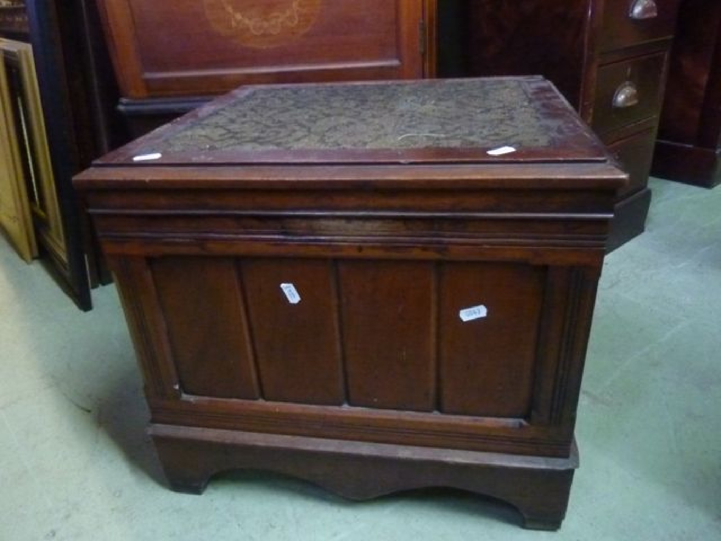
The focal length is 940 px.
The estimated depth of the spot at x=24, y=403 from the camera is 122.4 cm.
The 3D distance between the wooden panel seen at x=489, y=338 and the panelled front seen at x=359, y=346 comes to 12.8 cm.
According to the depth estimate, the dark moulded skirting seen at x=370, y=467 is 97.8 cm from the camera.
